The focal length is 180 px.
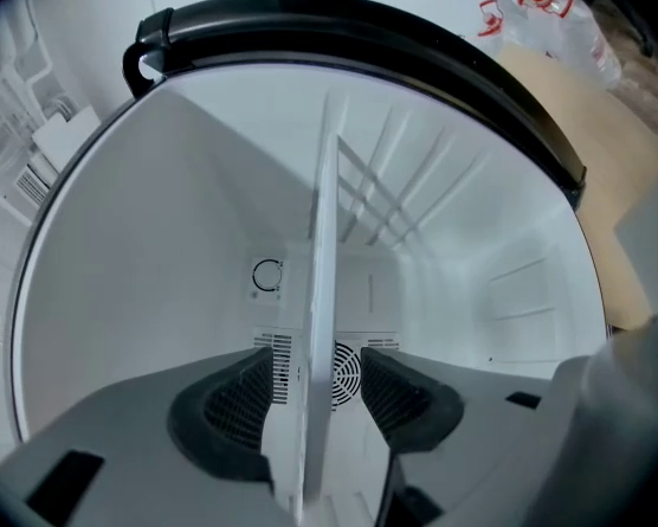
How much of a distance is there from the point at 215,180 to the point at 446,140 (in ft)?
0.595

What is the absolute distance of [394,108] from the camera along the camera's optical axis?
0.291 feet

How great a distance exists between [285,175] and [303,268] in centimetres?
12.8

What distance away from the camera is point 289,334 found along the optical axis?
8.41 inches

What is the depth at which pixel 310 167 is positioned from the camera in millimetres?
130

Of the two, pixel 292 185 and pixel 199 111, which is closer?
pixel 199 111

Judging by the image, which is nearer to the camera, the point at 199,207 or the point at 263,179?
the point at 199,207

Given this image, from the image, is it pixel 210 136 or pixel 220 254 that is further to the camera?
pixel 220 254

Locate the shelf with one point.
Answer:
(323, 257)

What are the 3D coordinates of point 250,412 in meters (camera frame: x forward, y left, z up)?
(0.059, 0.032, -0.064)

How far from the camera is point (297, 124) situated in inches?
3.82

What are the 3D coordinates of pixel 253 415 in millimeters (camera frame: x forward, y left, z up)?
(62, 32, -69)

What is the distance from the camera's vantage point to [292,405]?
0.191 m

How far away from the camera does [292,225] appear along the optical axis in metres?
0.200

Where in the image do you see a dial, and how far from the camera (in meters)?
(268, 275), 0.225 meters

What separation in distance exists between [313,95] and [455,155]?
117 millimetres

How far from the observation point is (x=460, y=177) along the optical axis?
5.33 inches

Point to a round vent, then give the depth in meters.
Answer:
(346, 370), 0.196 meters

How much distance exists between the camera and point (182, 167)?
3.57 inches

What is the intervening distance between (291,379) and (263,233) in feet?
0.621
